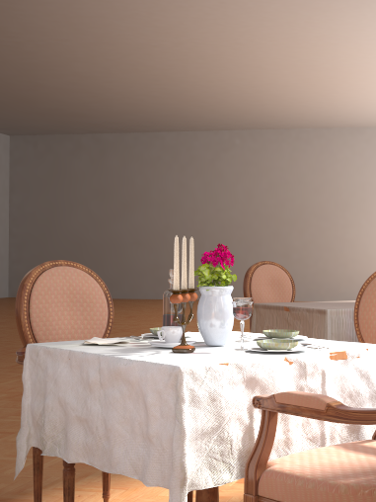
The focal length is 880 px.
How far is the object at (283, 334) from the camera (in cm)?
281.0
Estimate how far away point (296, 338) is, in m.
2.81
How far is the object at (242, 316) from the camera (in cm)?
271.2
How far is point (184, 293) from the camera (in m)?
2.39
